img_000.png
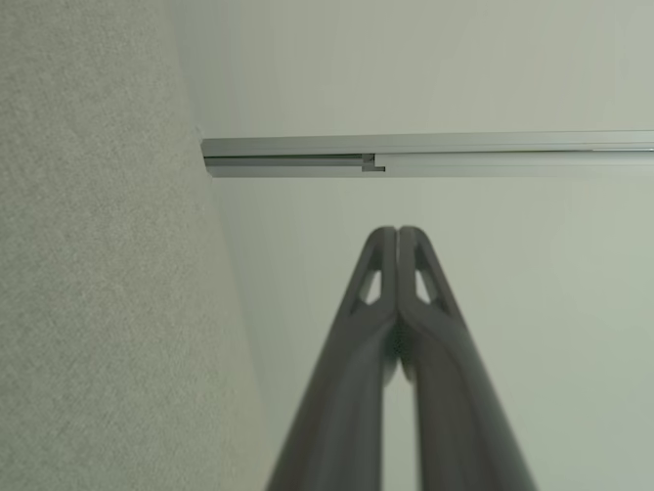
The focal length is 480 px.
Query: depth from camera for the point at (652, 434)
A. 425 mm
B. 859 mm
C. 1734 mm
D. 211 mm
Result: B
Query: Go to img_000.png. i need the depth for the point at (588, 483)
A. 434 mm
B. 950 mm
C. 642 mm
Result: B
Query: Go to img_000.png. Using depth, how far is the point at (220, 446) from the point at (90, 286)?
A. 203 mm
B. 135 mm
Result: A
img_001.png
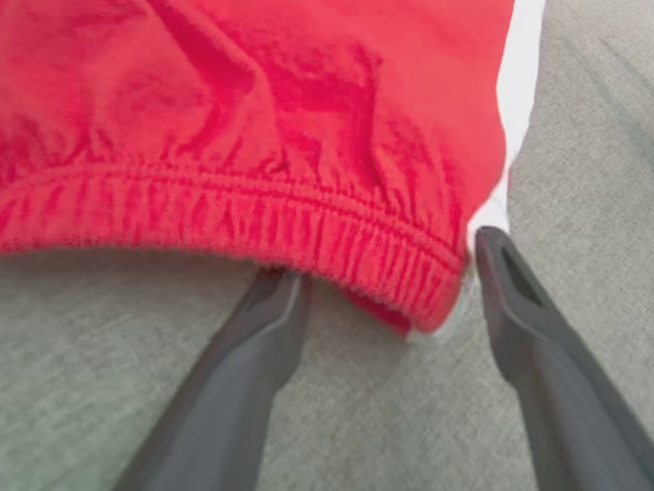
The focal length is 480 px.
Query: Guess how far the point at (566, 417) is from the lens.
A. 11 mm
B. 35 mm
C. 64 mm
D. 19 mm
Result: C
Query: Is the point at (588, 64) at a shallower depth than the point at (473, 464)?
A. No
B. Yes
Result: A
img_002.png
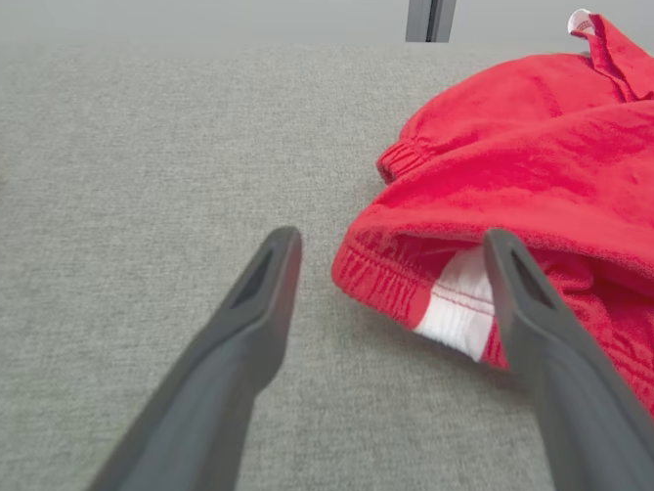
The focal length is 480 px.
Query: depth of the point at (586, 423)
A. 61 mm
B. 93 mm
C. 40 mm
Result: A
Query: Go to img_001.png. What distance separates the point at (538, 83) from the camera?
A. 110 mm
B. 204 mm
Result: B
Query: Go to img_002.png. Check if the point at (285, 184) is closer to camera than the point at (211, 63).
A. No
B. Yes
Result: B
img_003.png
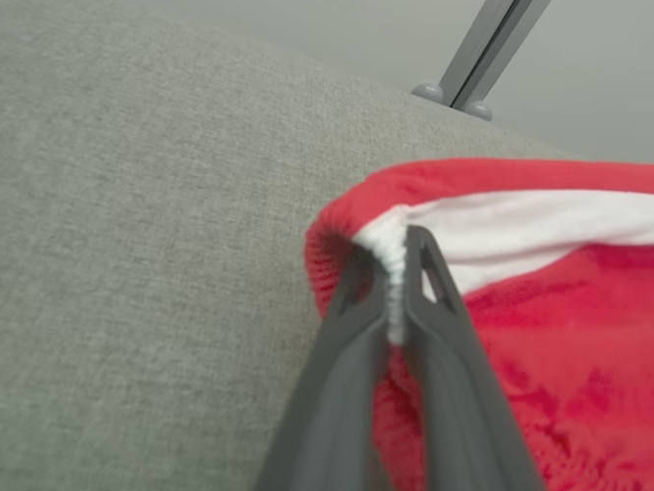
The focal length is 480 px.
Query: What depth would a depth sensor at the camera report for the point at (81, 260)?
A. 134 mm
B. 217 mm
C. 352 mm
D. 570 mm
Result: A
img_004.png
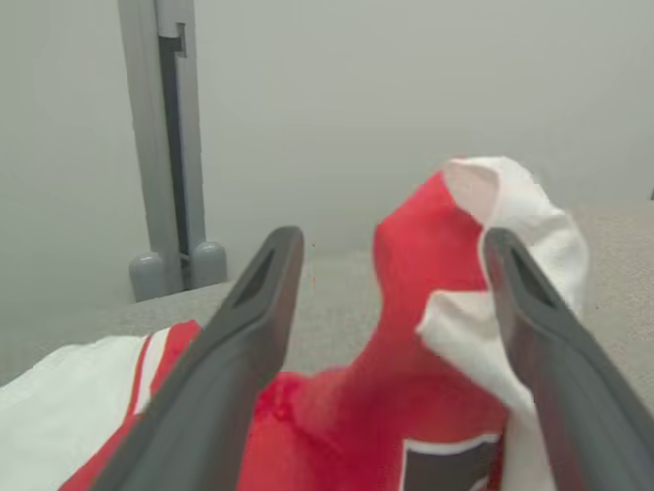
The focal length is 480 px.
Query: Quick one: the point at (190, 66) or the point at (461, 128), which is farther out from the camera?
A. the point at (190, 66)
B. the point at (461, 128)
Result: B
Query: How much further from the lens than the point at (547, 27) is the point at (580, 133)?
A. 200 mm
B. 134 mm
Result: B
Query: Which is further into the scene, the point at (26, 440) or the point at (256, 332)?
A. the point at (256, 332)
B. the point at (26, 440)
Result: B
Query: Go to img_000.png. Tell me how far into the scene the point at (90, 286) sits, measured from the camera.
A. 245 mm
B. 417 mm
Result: A
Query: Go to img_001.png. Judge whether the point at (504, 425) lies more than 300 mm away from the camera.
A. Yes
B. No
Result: B
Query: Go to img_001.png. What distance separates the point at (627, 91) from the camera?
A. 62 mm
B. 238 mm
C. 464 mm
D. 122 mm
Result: B
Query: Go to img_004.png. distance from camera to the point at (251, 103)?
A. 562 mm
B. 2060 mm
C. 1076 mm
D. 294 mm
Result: A
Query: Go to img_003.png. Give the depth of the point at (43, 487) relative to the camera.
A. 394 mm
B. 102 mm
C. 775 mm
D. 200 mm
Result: B
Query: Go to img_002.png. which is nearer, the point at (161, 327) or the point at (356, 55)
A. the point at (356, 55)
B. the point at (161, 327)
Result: B
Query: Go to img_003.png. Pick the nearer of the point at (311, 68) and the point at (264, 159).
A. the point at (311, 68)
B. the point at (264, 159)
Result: B
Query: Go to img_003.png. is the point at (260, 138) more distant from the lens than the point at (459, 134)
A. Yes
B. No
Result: B
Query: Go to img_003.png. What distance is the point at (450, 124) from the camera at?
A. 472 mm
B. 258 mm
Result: B
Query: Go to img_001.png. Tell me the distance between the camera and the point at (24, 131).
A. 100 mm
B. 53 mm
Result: A
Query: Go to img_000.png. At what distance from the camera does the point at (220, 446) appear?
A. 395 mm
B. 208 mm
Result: A
